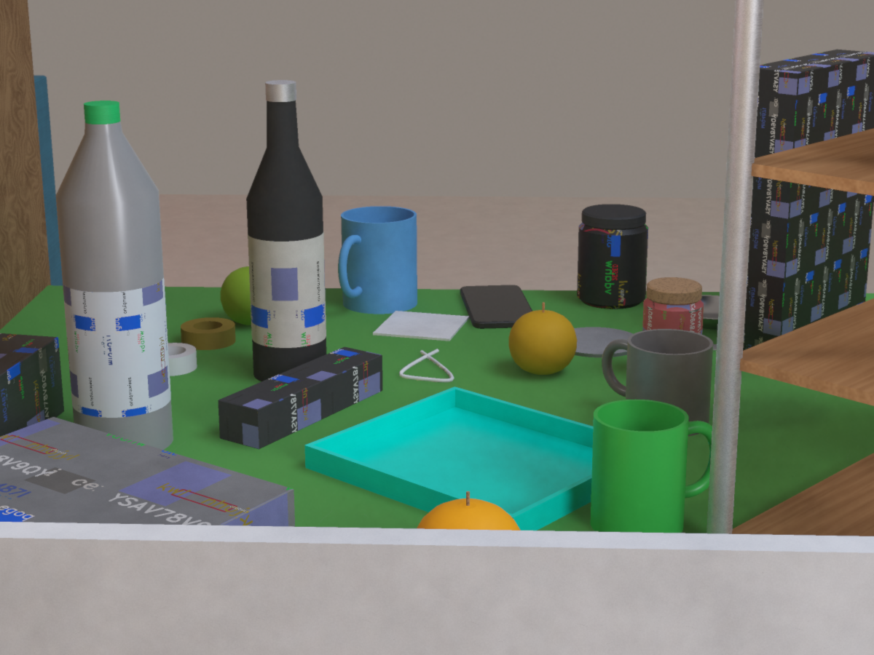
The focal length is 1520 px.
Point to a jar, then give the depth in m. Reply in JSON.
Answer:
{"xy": [612, 256], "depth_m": 1.771}

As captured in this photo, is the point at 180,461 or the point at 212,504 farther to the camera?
the point at 180,461

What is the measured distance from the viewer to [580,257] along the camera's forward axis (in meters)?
1.800

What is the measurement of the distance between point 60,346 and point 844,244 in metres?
0.867

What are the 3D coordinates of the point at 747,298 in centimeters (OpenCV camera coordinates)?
(32.9, -3.1, 161.3)

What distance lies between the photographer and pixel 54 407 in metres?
1.449

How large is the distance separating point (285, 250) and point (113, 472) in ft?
1.278

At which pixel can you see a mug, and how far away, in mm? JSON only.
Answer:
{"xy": [665, 370], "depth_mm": 1383}

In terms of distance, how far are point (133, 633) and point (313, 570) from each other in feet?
0.349

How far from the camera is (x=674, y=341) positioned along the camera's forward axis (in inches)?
57.17

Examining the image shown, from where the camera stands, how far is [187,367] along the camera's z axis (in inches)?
62.11

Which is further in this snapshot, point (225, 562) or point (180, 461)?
point (180, 461)

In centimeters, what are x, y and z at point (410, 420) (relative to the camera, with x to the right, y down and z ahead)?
(-2.5, 8.7, 142.4)

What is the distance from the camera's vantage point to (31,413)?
140.5cm

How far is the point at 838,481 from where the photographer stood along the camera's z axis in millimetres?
1280

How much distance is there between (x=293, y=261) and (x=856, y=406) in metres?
0.568

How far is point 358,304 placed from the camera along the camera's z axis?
178.4cm

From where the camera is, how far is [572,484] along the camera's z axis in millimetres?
1244

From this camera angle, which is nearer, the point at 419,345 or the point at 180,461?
the point at 180,461
